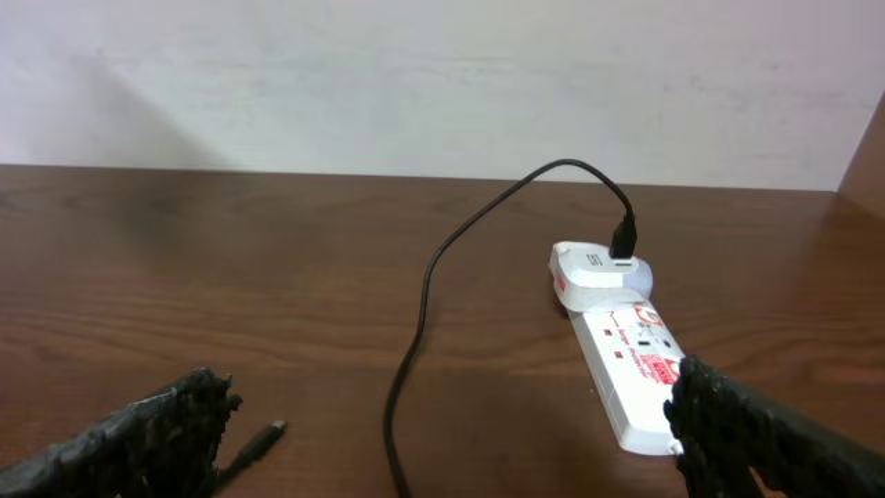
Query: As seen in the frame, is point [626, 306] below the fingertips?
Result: no
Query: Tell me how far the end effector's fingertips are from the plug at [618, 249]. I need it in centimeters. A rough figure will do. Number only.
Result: 29
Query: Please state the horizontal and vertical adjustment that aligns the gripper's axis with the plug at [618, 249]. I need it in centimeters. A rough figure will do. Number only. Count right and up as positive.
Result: 14, -8
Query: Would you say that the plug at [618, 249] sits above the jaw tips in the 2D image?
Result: yes
